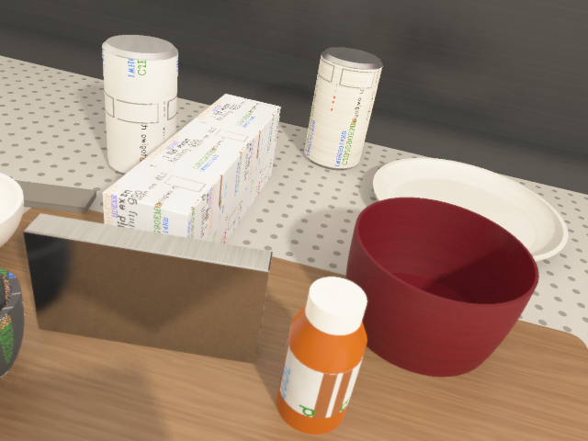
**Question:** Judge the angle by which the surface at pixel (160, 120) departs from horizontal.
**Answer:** 90 deg

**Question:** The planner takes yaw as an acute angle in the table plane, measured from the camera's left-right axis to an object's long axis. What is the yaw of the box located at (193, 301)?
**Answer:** 4 deg

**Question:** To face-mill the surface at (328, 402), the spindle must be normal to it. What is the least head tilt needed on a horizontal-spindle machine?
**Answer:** 0 deg

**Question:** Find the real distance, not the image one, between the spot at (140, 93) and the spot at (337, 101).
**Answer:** 20.0 centimeters

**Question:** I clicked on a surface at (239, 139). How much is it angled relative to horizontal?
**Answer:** 0 deg

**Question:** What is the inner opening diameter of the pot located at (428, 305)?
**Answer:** 12.0 centimeters

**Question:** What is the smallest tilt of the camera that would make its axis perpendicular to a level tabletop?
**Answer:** 58 deg

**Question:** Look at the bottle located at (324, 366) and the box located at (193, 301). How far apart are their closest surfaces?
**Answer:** 2.3 centimeters

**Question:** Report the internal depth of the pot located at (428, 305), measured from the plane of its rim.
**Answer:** 6.8 centimeters

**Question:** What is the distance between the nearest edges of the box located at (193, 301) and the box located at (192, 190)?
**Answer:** 2.3 centimeters

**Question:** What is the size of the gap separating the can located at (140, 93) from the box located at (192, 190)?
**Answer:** 3.4 centimeters

